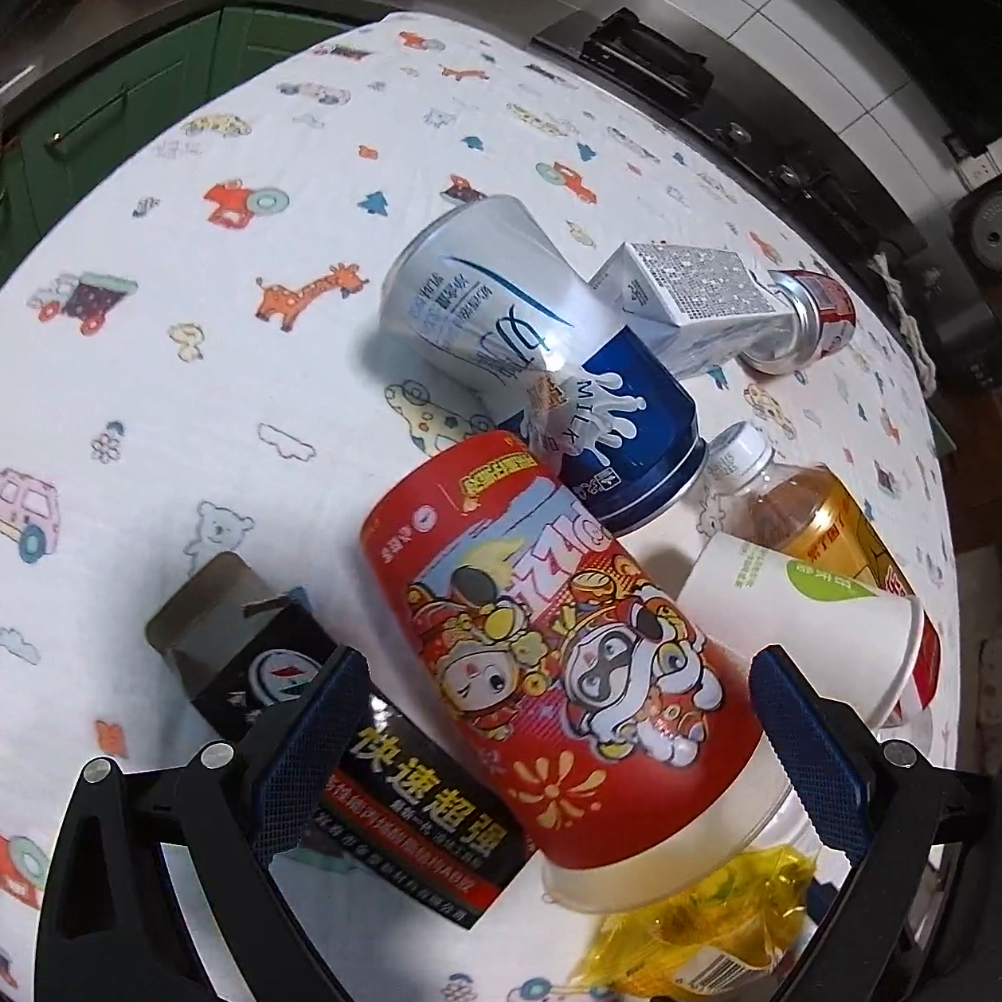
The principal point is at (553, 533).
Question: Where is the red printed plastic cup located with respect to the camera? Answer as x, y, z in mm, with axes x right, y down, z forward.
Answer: (-1, 31, 101)

